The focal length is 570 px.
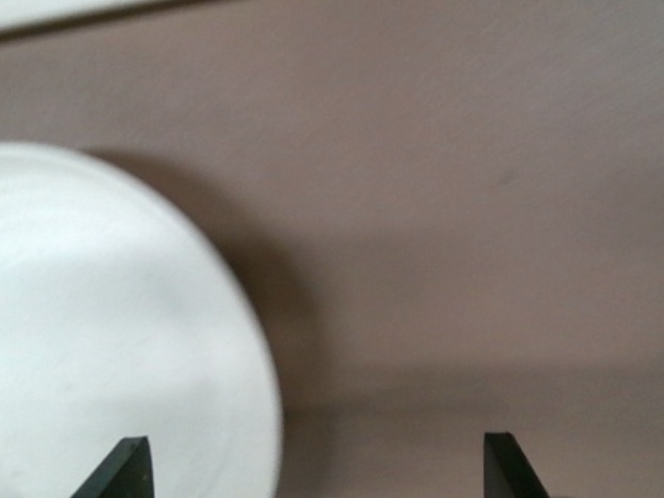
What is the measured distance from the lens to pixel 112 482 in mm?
129

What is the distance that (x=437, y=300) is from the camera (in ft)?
0.690

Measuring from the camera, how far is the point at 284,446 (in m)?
0.231

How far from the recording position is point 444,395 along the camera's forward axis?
0.215m

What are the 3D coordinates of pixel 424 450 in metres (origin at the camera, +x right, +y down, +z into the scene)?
(0.036, 0.079, 0.221)

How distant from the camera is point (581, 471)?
0.210 m

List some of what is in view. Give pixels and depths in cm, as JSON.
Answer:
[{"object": "plate", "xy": [45, 340], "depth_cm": 23.4}]

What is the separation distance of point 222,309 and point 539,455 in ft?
0.434

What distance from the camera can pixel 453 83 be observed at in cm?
19.7

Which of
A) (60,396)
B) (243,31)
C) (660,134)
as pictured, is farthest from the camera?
(60,396)

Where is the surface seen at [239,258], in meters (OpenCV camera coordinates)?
(-0.036, 0.004, 0.221)

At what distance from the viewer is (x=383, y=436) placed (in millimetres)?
223

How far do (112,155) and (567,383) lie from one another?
195mm

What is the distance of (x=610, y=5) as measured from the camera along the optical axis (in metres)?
0.184

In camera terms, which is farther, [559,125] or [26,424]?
[26,424]

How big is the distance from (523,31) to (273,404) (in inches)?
6.32

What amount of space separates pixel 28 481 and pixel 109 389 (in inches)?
2.33

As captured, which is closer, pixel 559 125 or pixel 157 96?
pixel 559 125
